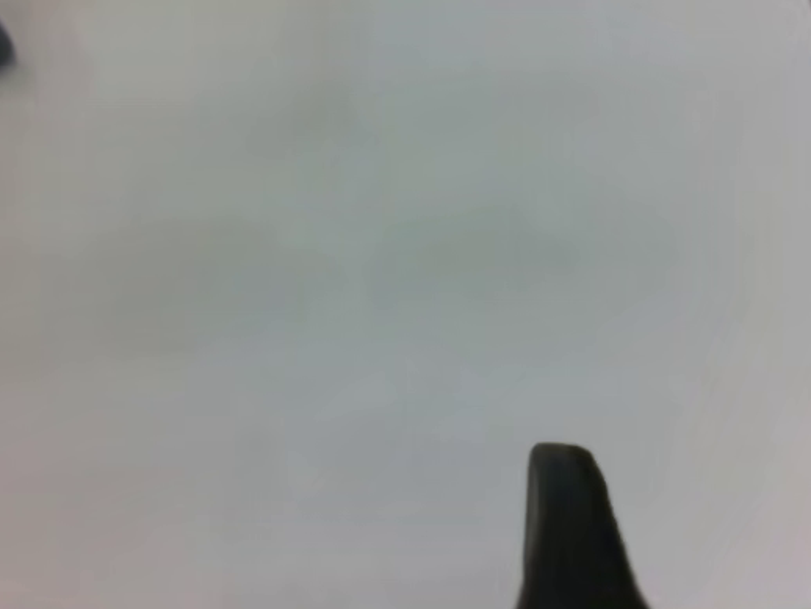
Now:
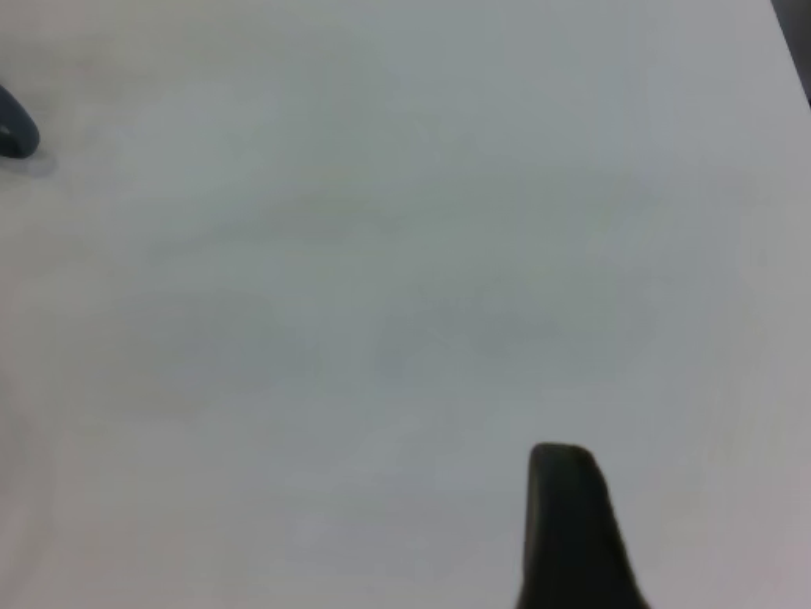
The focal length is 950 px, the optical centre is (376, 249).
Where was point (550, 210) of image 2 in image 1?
[552, 137]
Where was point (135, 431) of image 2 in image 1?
[119, 361]
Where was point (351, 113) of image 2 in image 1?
[345, 28]
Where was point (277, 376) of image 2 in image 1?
[266, 307]
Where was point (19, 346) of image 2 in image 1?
out of view
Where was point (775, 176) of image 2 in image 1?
[788, 104]
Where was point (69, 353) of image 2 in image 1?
[49, 279]
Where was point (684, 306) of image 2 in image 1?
[688, 240]
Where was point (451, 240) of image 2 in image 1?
[449, 167]
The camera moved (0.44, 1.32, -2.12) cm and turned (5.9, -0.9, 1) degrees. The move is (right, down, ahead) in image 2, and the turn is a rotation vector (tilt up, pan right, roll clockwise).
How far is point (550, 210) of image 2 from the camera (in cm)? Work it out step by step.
Match in image 1: (552, 137)
Lens distortion: small
With the camera's turn undone = (552, 137) rotated by (-5.9, 0.9, -1) degrees = (565, 232)
Shift in y = 232 − 210 = 22 px
Pixels from centre = 232 − 249 = -17 px
Depth = (focal length × move down − pixels from centre × move ahead) ÷ shift = (950 × 1.32 − (-17) × (-2.12)) ÷ 22 = (1254 − 36.04) ÷ 22 = 1217.96 ÷ 22 = 55.4 cm
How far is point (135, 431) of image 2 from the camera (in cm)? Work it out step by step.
Match in image 1: (119, 361)
Lens distortion: small
With the camera's turn undone = (119, 361) rotated by (-5.9, 0.9, -1) degrees = (133, 466)
Shift in y = 466 − 431 = 35 px
Pixels from centre = 466 − 249 = 217 px
Depth = (focal length × move down − pixels from centre × move ahead) ÷ shift = (950 × 1.32 − 217 × (-2.12)) ÷ 35 = (1254 − (-460.04)) ÷ 35 = 1714.04 ÷ 35 = 49.0 cm
